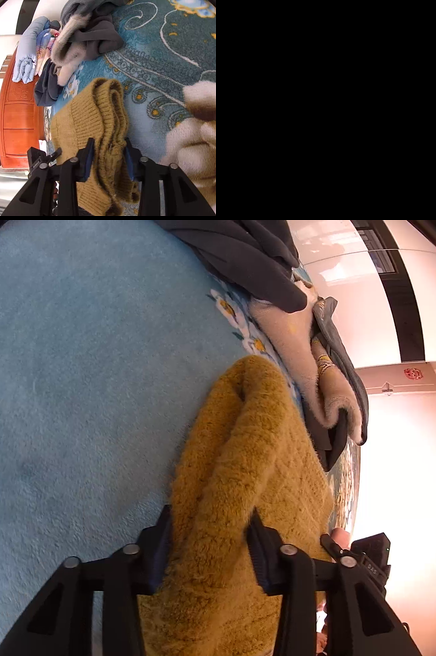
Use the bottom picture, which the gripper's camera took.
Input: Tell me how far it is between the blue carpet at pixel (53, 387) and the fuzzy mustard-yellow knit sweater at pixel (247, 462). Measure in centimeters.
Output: approx 10.7 centimeters
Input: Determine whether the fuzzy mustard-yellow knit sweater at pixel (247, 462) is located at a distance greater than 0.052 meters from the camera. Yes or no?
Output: yes
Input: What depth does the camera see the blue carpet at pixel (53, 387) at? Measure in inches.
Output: Maybe 3.0 inches.
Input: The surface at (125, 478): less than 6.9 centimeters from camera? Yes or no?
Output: no
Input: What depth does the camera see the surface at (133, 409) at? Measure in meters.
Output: 0.111 meters from the camera.
